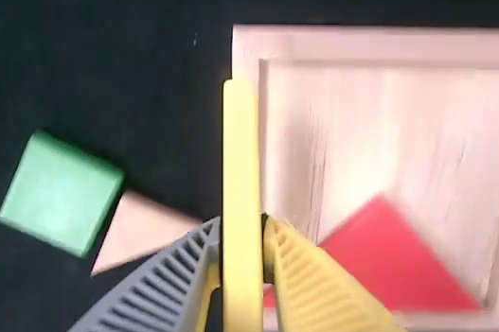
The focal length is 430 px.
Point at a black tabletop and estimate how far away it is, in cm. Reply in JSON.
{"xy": [103, 39], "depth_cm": 14.9}
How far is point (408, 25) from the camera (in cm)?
14.9
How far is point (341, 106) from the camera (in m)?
0.16
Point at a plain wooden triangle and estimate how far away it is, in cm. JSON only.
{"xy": [141, 236], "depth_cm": 16.8}
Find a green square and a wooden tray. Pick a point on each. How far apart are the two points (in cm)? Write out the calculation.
Green square: pixel (60, 192), depth: about 15.8 cm
Wooden tray: pixel (386, 39), depth: about 14.7 cm
Gap across the image: about 12.7 cm
Depth gap = 15.8 - 14.7 = 1.1 cm
Distance = sqrt(gap across the image^2 + depth gap^2) = sqrt(12.7^2 + 1.1^2) = 12.7 cm
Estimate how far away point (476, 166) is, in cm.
16.3
